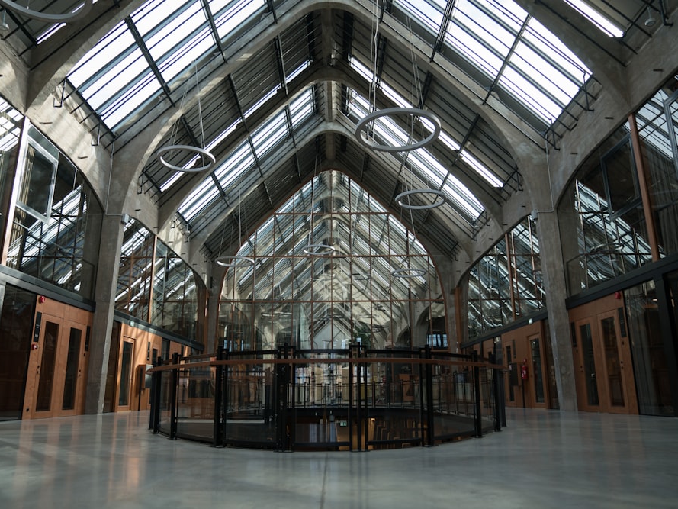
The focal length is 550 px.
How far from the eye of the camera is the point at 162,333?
30.4 m

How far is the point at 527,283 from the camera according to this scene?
26.5 metres

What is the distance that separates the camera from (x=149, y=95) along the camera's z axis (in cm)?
2268

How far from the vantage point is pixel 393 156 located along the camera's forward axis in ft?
115

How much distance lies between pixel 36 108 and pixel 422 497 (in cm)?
1762

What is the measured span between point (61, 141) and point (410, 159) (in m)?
20.2

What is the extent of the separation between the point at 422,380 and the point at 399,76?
69.7ft

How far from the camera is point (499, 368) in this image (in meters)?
12.4

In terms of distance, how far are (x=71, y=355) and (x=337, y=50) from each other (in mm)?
20066

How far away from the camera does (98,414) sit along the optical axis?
20859 mm

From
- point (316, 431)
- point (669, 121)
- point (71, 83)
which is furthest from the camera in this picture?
point (71, 83)

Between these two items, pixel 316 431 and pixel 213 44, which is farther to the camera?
pixel 213 44

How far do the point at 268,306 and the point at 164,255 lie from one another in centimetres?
1055

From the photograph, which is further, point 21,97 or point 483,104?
point 483,104

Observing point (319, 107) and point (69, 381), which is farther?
point (319, 107)

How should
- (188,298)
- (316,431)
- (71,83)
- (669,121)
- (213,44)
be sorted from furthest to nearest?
(188,298)
(213,44)
(71,83)
(669,121)
(316,431)

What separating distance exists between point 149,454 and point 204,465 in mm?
1590

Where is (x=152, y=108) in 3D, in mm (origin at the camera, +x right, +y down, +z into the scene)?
(-8029, -6260, 23456)

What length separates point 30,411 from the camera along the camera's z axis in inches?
699

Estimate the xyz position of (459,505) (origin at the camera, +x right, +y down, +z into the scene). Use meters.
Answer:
(1.00, 2.09, 4.55)

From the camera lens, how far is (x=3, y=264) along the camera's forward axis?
621 inches

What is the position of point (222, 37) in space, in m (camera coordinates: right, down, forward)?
(-4.95, -9.23, 23.19)

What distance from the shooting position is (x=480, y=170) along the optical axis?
28.7 m
